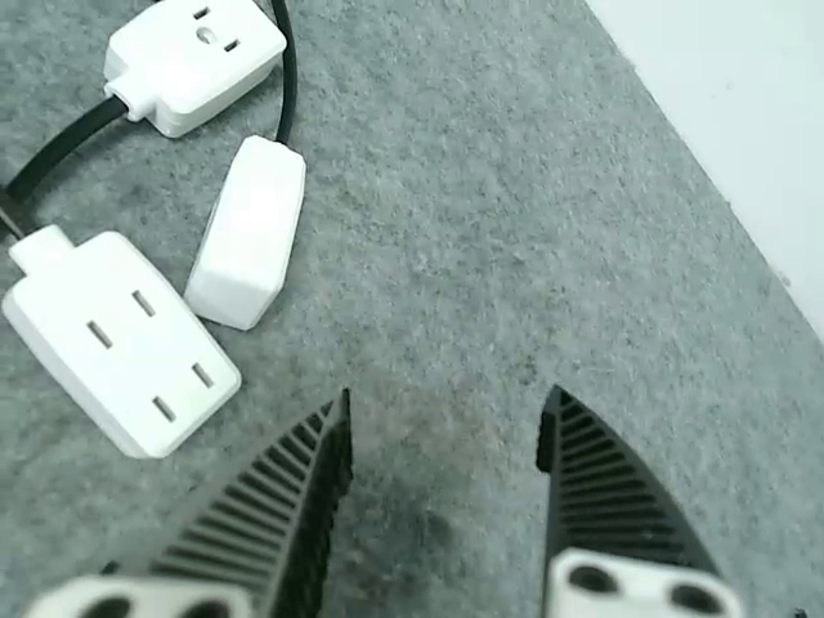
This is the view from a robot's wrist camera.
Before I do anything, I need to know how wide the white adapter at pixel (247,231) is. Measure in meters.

0.022 m or so.

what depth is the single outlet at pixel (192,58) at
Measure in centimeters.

Estimated at 17.0 cm.

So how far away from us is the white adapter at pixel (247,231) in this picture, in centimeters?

Looks like 15.1 cm.

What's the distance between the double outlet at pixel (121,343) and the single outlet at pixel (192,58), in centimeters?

The distance is about 8.9 cm.

